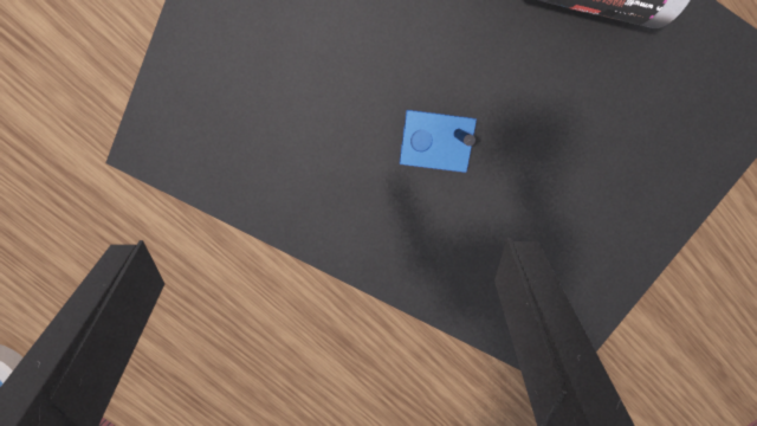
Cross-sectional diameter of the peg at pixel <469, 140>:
0.009 m
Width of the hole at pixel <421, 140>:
0.020 m
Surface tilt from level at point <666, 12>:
50°
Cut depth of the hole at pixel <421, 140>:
0.007 m
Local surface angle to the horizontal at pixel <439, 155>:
0°
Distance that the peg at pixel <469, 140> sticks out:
0.049 m
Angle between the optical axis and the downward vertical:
17°
